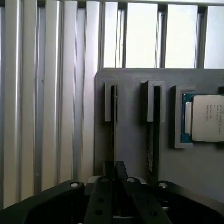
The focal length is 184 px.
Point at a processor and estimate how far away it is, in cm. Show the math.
Pixel: (211, 117)
Edges: (210, 141), (211, 94)
Apparent size = √((211 - 210)² + (141 - 94)²) = 47 px
Physical size ≈ 4.2 cm
Depth = focal length · physical size / apparent size = 184 · 4.2 / 47 = 16.4 cm
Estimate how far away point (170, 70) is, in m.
0.176
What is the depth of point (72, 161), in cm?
18.6
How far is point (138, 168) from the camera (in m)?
0.179
